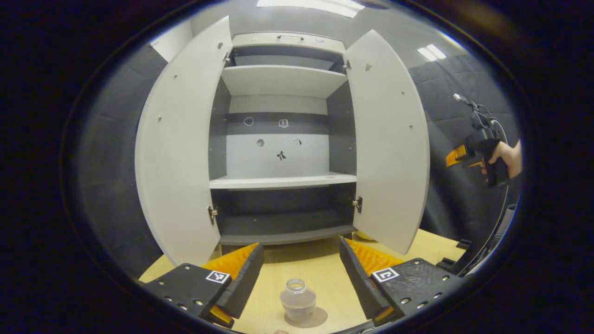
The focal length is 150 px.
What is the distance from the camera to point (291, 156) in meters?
0.714

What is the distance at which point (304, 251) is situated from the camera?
1.701 feet

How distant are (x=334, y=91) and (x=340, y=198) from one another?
56.7 centimetres

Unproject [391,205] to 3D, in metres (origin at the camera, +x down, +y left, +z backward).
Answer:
(0.106, -0.246, -0.316)

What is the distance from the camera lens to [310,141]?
28.44 inches

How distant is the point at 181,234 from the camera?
18.5 centimetres

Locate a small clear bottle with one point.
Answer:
(298, 299)

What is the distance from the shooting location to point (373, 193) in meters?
0.393

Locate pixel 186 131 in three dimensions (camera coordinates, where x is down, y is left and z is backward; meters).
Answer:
(-0.090, 0.227, -0.233)

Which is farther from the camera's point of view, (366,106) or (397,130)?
(366,106)

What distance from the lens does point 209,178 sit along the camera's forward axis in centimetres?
41.9

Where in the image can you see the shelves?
(283, 181)

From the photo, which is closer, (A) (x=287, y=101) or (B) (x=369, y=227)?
(B) (x=369, y=227)

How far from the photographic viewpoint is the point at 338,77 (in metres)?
0.479

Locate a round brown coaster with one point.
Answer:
[314,318]

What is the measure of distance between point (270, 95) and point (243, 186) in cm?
53.8

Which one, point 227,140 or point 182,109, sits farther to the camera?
point 227,140

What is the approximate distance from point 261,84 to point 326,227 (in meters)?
0.721

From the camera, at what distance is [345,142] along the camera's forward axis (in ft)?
1.868

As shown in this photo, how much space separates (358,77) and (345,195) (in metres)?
0.510
